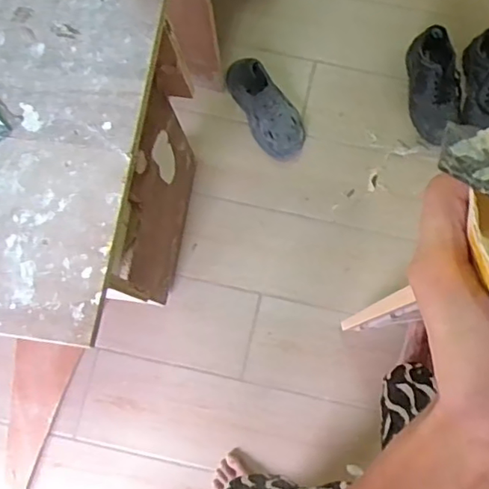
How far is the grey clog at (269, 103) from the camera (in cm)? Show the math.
Edge pixels: (233, 62), (295, 155)
True size ≈ 27.3 cm
Size in pixels = sqrt((295 - 233)^2 + (155 - 62)^2) = 112 px
Focal length ≈ 570 px
Depth = focal length * true size / size in pixels = 570 * 27.3 / 112 = 138.9 cm
